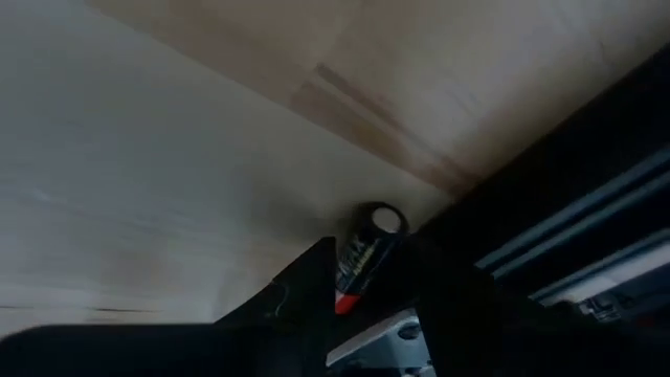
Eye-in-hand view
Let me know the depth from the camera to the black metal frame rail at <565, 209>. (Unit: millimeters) Its depth is about 100 millimeters.
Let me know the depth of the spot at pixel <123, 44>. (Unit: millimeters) Its depth is about 59 millimeters.
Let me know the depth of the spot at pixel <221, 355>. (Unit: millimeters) Its depth is about 35 millimeters.
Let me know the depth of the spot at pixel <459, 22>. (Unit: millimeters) Its depth is about 69 millimeters.
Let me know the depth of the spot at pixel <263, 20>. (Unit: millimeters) Its depth is about 61 millimeters.
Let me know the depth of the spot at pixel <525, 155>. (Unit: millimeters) Its depth is about 105 millimeters.
